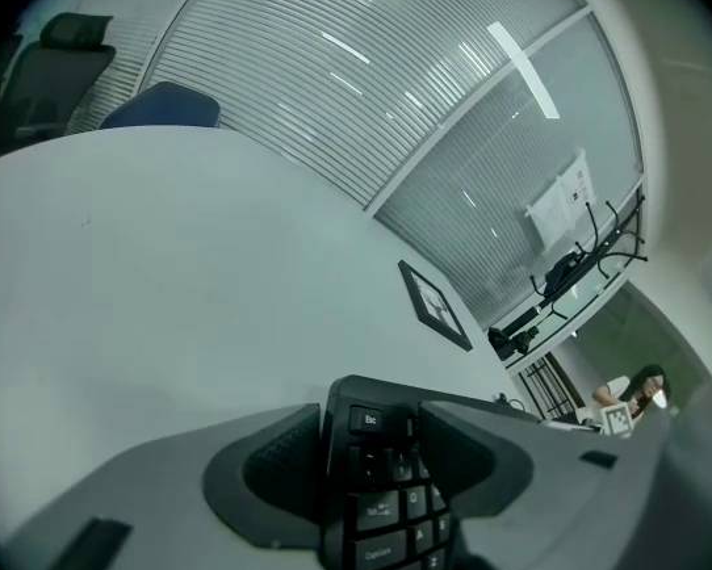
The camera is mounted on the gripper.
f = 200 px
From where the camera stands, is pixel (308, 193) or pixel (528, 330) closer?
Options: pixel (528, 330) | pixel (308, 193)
pixel (308, 193)
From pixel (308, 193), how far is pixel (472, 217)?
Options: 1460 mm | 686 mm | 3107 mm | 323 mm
686 mm
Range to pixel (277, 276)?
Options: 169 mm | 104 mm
169 mm
